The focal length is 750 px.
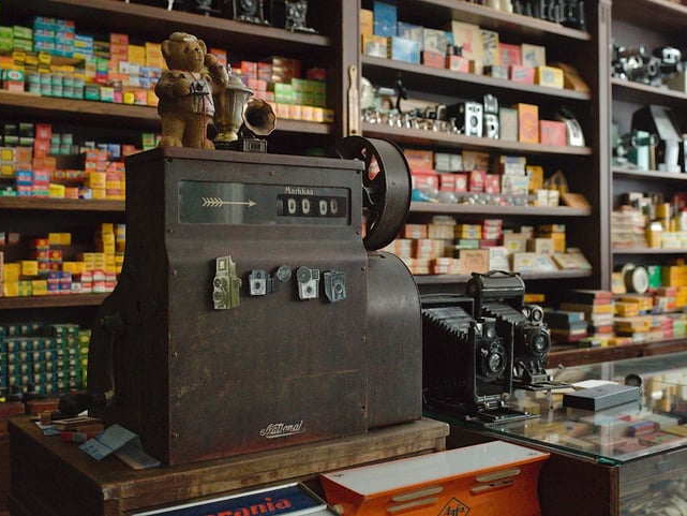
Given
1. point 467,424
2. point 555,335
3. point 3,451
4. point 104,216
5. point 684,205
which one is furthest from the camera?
point 684,205

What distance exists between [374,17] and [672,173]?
257cm

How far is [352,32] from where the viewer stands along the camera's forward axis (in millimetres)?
3549

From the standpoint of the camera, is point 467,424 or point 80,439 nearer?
point 80,439

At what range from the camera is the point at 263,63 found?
3475 millimetres

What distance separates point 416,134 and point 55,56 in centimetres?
179

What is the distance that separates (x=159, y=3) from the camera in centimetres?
331

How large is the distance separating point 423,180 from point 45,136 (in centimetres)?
191

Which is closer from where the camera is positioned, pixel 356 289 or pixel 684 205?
pixel 356 289

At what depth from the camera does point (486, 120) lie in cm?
424

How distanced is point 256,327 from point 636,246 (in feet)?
13.9

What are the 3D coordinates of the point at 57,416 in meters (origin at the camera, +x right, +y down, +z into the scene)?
(-0.59, 0.33, 1.55)

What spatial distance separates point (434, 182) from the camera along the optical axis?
4043 mm

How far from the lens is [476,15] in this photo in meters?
4.17

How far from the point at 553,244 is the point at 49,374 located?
119 inches

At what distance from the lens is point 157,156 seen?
1.23m

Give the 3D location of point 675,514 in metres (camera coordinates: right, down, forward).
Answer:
(0.75, 0.58, 1.71)

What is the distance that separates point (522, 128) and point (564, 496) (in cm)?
317

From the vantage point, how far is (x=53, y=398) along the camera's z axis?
278 centimetres

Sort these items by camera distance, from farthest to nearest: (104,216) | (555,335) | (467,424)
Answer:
(555,335) > (104,216) > (467,424)

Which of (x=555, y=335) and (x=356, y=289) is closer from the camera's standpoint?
(x=356, y=289)

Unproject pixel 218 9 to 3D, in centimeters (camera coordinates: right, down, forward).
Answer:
(-55, -110, 332)

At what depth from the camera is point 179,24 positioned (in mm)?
3237
